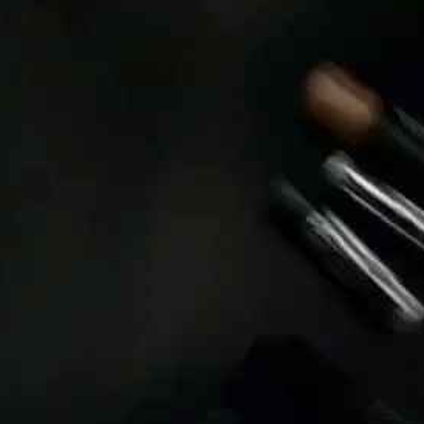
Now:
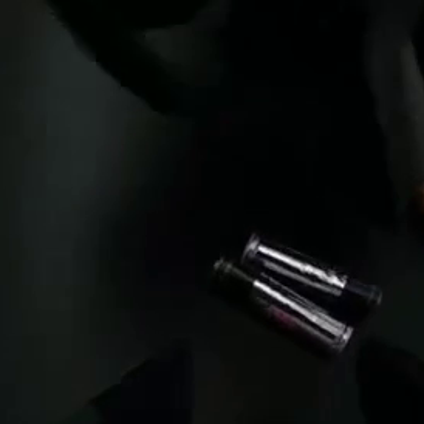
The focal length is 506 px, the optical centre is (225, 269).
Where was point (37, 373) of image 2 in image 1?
[62, 252]
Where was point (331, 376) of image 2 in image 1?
[389, 343]
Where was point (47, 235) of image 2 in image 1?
[109, 104]
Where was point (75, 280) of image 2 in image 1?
[125, 161]
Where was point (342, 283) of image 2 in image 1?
out of view
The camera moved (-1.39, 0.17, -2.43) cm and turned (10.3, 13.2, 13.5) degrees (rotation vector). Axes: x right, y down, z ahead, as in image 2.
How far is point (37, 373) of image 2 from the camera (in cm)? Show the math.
In image 1: (62, 252)
Lens distortion: small
Without the rotation = (62, 252) rotated by (-10.3, -13.2, -13.5) degrees = (-71, 405)
Shift in x = -71 - 37 = -108 px
Pixels from centre = -71 - 225 = -296 px
Depth = (focal length * move right - pixels from centre * move ahead) / shift = (506 * (-1.39) - (-296) * (-2.43)) / (-108) = (-703.34 - 719.28) / (-108) = -1422.62 / (-108) = 13.2 cm
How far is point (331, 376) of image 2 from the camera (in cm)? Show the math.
In image 1: (389, 343)
Lens distortion: small
Without the rotation = (389, 343) rotated by (-10.3, -13.2, -13.5) degrees = (294, 406)
Shift in x = 294 - 331 = -37 px
Pixels from centre = 294 - 225 = 69 px
Depth = (focal length * move right - pixels from centre * move ahead) / shift = (506 * (-1.39) - 69 * (-2.43)) / (-37) = (-703.34 - (-167.67)) / (-37) = -535.67 / (-37) = 14.5 cm
